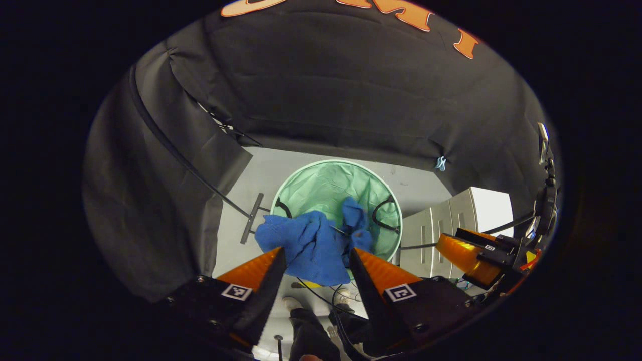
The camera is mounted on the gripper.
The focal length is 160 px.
(1) I'd like the distance from the camera to point (317,154). (Unit: meters) Answer in a sentence.
Solution: The z-distance from the camera to point (317,154) is 1.047 meters.
(2) Checking: how far is point (304,293) from my camera right now (meters)? Answer in a sentence.
Solution: In this image, the depth of point (304,293) is roughly 0.540 meters.
(3) Determine whether point (186,201) is positioned at a distance of less than 0.25 meters from the camera.
Solution: No.
